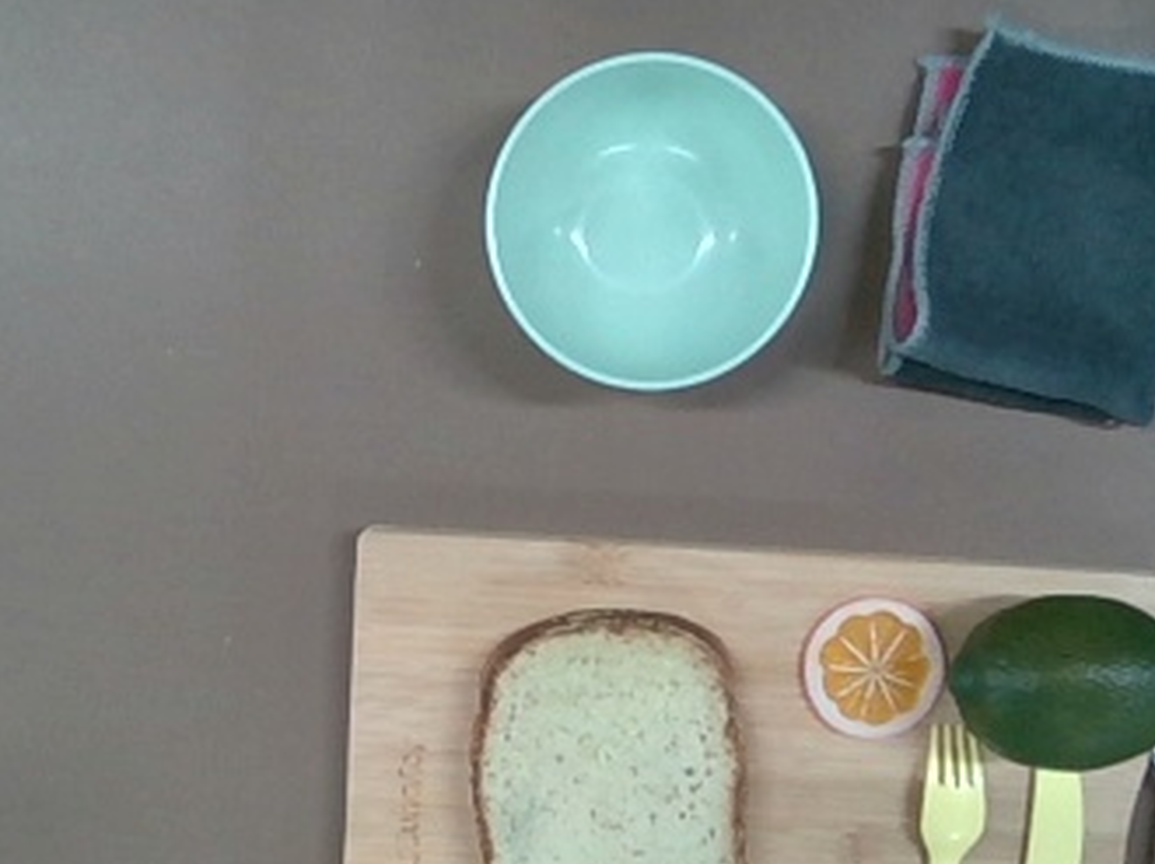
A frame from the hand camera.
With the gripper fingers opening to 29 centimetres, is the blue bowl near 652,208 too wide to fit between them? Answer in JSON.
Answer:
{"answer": false}
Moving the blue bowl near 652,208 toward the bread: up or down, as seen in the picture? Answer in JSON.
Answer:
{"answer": "down"}
